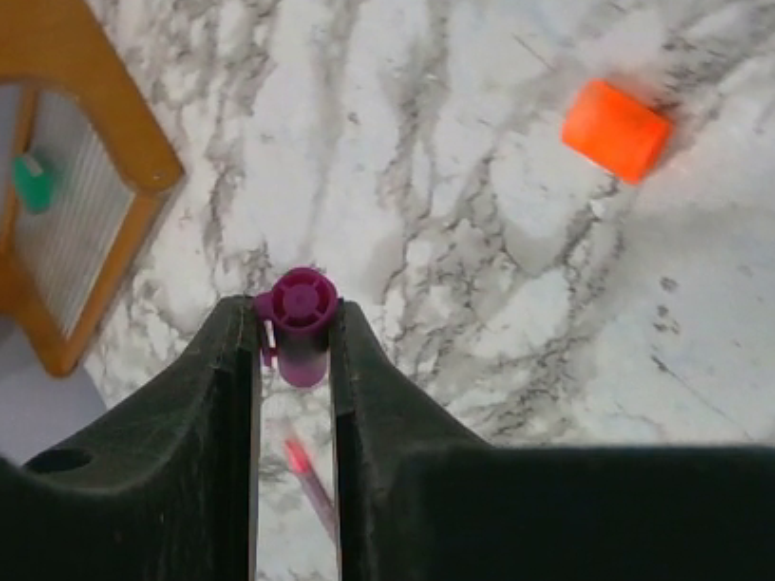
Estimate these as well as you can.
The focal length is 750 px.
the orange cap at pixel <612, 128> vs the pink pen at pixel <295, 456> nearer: The orange cap
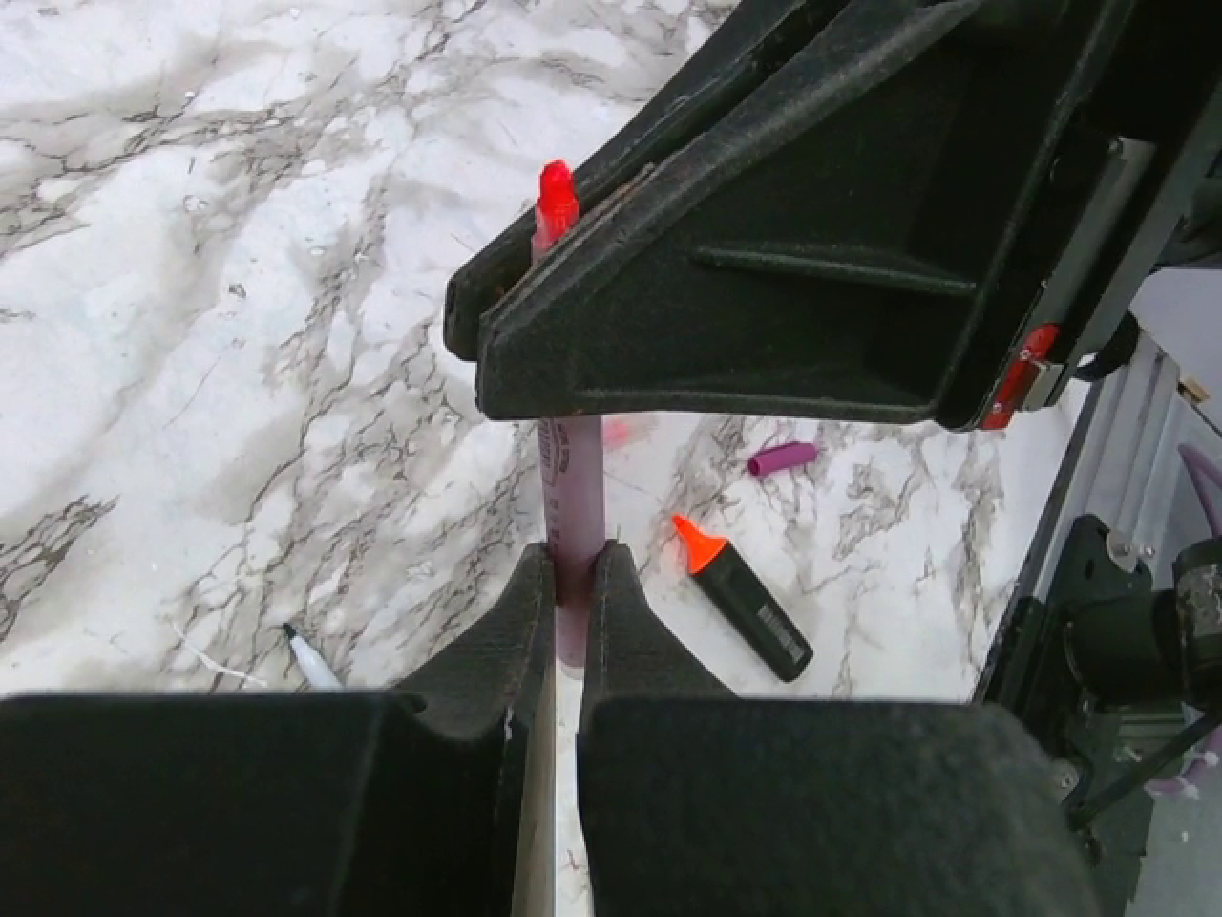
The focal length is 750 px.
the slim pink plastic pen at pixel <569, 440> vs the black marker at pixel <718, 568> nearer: The slim pink plastic pen
